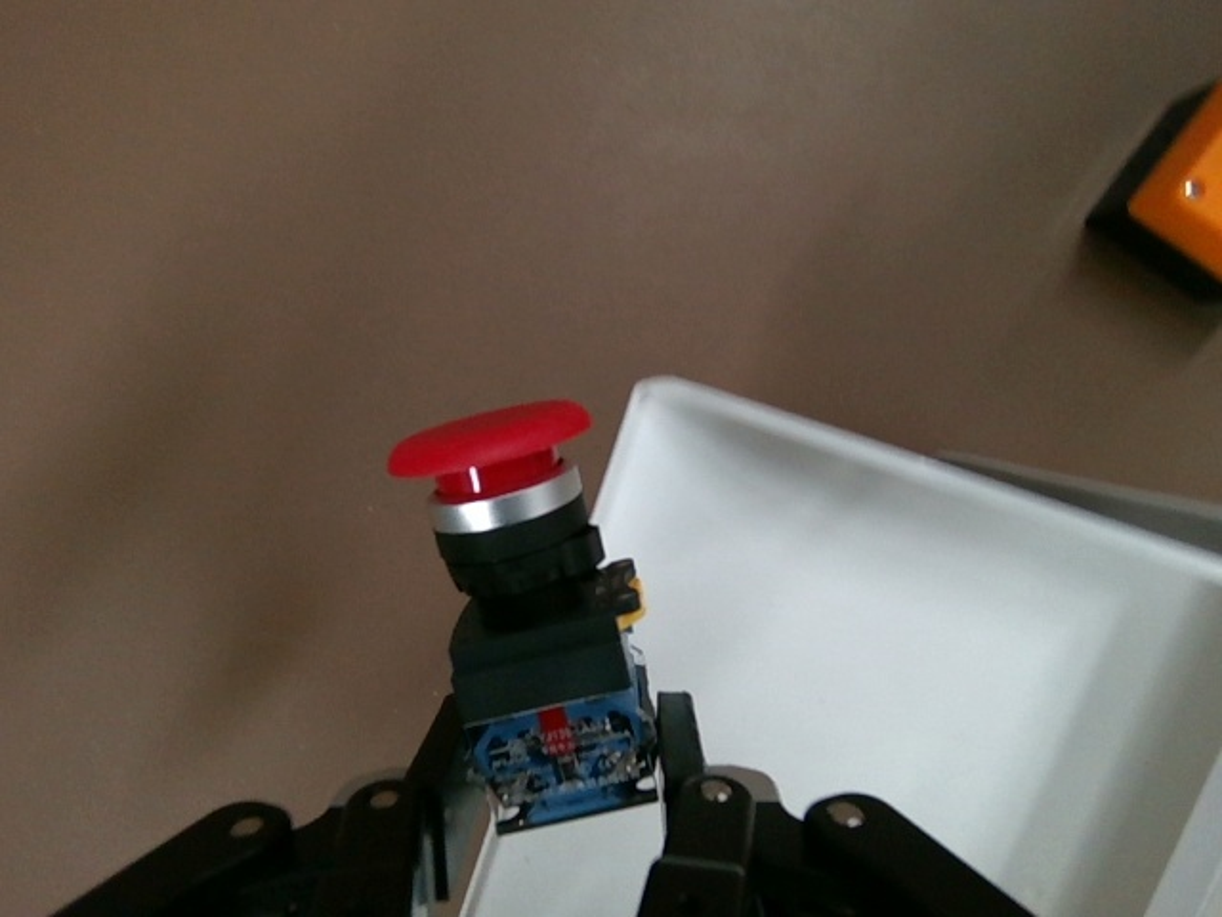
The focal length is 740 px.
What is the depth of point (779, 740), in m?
0.253
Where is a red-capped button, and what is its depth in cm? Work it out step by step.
Position in the image: (493, 453)
Edges: (400, 477), (583, 431)
Size in the image = sqrt((583 - 400)^2 + (477 - 431)^2) = 189 px
Physical size: about 3.4 cm
Depth = focal length * physical size / size in the image = 740 * 3.4 / 189 = 13.3 cm
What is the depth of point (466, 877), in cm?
30.0
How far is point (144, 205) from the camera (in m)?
0.378
